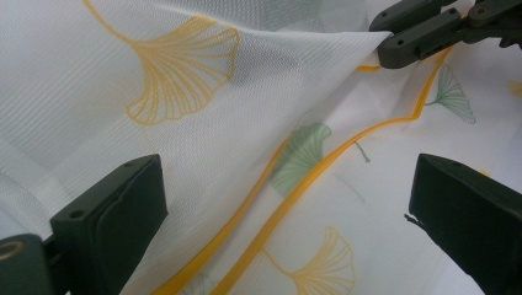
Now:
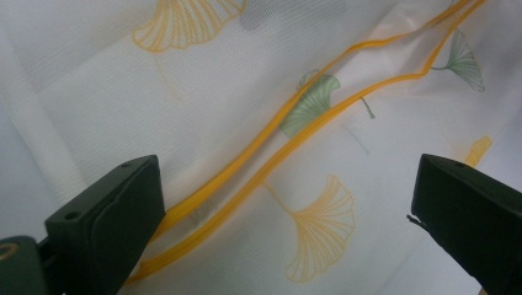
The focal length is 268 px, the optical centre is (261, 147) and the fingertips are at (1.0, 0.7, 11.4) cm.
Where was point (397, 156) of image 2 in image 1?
[394, 200]
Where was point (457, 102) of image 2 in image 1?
[450, 137]
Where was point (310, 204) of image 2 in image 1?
[309, 261]
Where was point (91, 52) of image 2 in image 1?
[86, 132]
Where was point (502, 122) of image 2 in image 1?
[497, 152]
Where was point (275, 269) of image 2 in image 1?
out of view
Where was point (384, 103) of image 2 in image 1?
[378, 145]
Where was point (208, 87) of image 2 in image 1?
[202, 156]
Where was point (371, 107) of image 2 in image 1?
[365, 151]
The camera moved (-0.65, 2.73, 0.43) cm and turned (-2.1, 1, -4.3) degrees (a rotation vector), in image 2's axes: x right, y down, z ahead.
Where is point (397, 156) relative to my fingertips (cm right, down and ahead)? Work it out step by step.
Same point in image 1: (394, 200)
Lens distortion: small
With the camera's turn undone = (394, 200) rotated by (2.1, -1, 4.3) degrees = (383, 199)
Shift in y = 199 - 156 = 43 px
Pixels from centre = 199 - 147 = 52 px
Depth = (focal length * move down - pixels from centre * move ahead) / shift = (268 * 2.73 - 52 * 0.43) / 43 = (731.64 - 22.36) / 43 = 709.28 / 43 = 16.5 cm
Right of the camera = (x - centre x) * depth / focal length = (397 - 261) * 16.5 / 268 = 8.4 cm
Down from the camera = (y - centre y) * depth / focal length = (156 - 147) * 16.5 / 268 = 0.6 cm
Offset = (right, down, depth) - fingertips = (8.4, 0.6, 16.5) - (1.0, 0.7, 11.4) = (7.4, -0.1, 5.1) cm
Is that point where the fingertips would close? no
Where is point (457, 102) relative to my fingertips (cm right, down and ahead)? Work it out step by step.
Same point in image 1: (450, 137)
Lens distortion: small
With the camera's turn undone = (450, 137) rotated by (2.1, -1, 4.3) degrees = (444, 141)
Shift in y = 141 - 102 = 39 px
Pixels from centre = 141 - 147 = -6 px
Depth = (focal length * move down - pixels from centre * move ahead) / shift = (268 * 2.73 - (-6) * 0.43) / 39 = (731.64 - (-2.58)) / 39 = 734.22 / 39 = 18.8 cm
Right of the camera: about 13.9 cm
Down from the camera: about -3.2 cm
Offset = (right, down, depth) - fingertips = (13.9, -3.2, 18.8) - (1.0, 0.7, 11.4) = (12.9, -3.9, 7.4) cm
Is that point where the fingertips would close? no
